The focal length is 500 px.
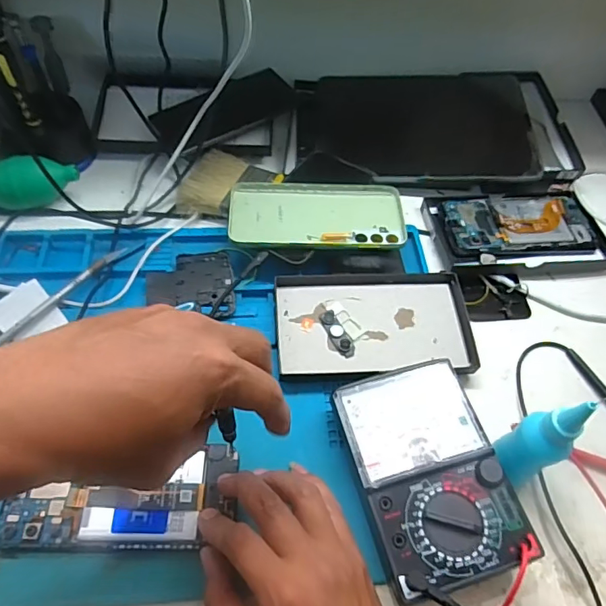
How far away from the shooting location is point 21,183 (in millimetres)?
476

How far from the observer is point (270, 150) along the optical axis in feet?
1.833

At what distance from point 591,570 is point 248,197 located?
41.7 centimetres

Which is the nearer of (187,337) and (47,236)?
(187,337)

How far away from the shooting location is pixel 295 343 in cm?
43.1

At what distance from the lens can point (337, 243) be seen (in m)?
0.455

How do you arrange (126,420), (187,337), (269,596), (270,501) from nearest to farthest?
(126,420) → (187,337) → (269,596) → (270,501)

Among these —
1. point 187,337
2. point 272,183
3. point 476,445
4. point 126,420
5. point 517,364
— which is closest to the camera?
point 126,420

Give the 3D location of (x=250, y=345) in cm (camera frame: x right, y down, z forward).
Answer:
(-2.9, 2.3, 27.4)

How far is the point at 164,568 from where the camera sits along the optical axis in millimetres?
339

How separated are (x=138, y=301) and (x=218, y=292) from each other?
0.073m

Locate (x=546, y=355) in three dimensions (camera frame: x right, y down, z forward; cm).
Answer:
(22.3, 4.9, 45.5)

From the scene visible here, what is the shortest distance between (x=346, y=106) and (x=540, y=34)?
0.997 feet

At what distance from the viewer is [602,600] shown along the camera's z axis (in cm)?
34.9

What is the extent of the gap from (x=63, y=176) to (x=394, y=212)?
0.326 meters

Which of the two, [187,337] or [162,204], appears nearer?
[187,337]

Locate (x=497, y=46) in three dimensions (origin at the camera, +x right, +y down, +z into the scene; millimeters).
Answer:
(278, -366, 706)

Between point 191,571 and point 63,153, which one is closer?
point 191,571

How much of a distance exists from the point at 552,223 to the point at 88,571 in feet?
1.711

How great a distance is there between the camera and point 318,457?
1.267ft

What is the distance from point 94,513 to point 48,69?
1.383ft

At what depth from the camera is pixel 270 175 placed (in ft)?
1.734

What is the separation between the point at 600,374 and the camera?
0.442 m
